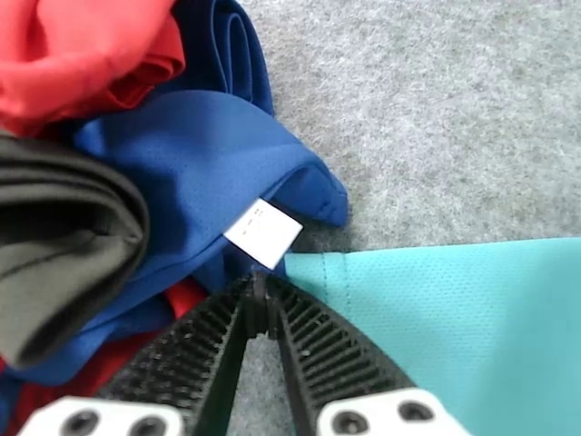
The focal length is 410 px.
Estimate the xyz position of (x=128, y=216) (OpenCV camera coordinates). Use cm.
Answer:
(-3.6, 0.1, 9.7)

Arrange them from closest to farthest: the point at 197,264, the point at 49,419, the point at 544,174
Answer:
1. the point at 49,419
2. the point at 197,264
3. the point at 544,174

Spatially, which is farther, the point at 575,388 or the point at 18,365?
the point at 575,388

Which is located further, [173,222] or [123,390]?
[173,222]

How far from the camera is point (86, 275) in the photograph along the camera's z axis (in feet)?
0.290

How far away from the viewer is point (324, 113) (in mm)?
168

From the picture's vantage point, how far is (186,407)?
3.06 inches

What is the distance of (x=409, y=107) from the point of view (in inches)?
6.47

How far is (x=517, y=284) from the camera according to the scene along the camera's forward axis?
12.5 cm

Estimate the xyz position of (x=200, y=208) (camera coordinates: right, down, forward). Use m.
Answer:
(-0.022, -0.001, 0.110)

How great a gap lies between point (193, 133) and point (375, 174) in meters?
0.072

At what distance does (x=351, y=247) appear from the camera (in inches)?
5.73

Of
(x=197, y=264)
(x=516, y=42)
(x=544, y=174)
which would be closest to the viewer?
(x=197, y=264)

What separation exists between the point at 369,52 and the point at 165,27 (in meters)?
0.093

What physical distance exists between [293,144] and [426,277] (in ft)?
0.188

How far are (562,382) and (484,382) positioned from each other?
0.071 feet

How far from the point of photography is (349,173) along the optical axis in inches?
6.17

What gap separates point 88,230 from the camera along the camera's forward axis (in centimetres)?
9.7

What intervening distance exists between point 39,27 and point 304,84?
0.104 meters

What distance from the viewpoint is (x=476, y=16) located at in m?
0.178

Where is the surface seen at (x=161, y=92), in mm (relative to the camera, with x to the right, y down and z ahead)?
(-40, -40, 137)

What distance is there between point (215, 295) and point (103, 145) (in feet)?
0.177

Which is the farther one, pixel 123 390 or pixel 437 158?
pixel 437 158
